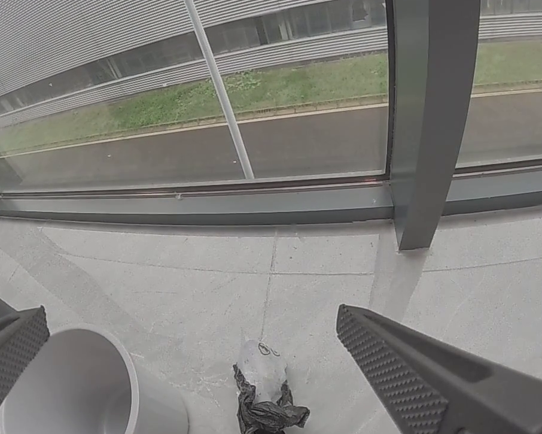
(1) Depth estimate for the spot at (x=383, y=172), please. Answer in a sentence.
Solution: The depth of the spot at (x=383, y=172) is 69.3 cm.
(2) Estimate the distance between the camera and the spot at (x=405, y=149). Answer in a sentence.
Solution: Looking through the camera, the spot at (x=405, y=149) is about 52.1 cm away.
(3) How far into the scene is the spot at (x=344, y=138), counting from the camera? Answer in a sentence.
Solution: The spot at (x=344, y=138) lies at roughly 63.8 cm from the camera.
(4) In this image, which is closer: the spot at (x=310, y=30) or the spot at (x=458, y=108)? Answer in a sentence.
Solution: Of the spot at (x=310, y=30) and the spot at (x=458, y=108), nearest the camera position is the spot at (x=458, y=108).
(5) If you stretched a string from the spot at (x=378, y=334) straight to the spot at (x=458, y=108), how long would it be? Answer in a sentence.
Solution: A straight line from the spot at (x=378, y=334) to the spot at (x=458, y=108) would be 39.7 cm long.
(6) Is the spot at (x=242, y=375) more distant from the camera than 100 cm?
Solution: No
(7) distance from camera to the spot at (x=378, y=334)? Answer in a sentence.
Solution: Relative to the camera, the spot at (x=378, y=334) sits at a depth of 8.8 cm.
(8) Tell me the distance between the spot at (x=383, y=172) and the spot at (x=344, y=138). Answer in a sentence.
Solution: distance from the spot at (x=383, y=172) to the spot at (x=344, y=138) is roughly 12.9 cm
